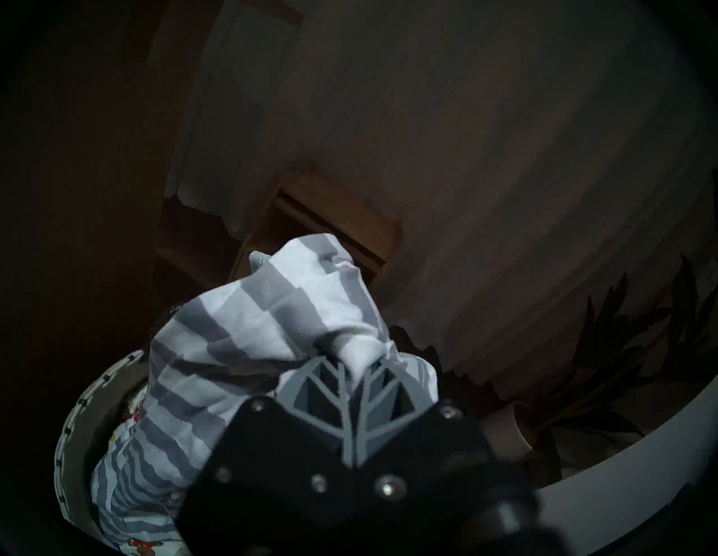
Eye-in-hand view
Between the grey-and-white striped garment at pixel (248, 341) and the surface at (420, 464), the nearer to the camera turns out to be the surface at (420, 464).
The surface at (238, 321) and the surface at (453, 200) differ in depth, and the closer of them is the surface at (238, 321).
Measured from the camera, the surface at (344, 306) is 114 mm away.
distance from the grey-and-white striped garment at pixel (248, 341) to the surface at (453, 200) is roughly 935 mm
